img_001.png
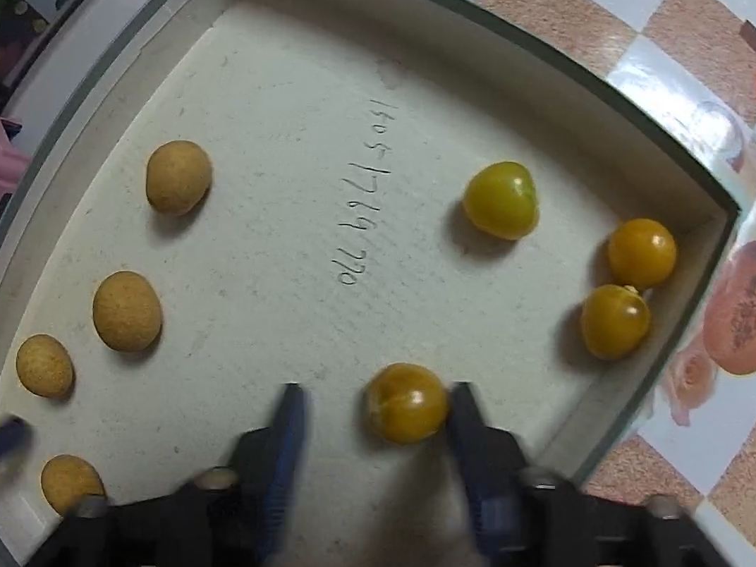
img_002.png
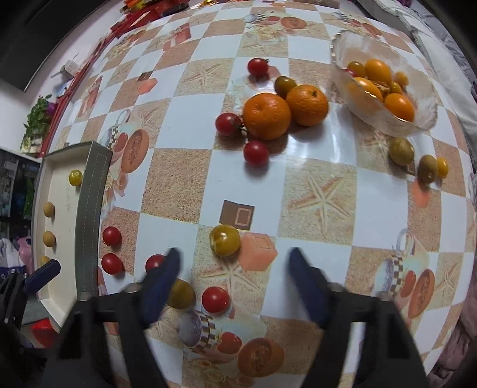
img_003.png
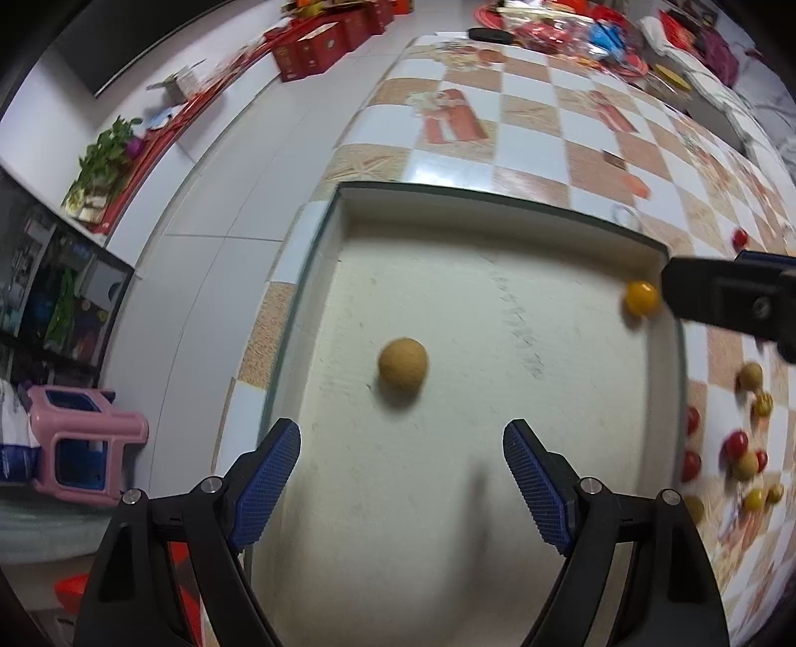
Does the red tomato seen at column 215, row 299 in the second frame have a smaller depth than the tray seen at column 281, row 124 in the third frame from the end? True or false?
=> True
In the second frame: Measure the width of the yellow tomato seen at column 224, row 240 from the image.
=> 22 millimetres
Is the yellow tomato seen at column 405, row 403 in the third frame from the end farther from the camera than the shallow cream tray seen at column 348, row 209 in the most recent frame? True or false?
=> False
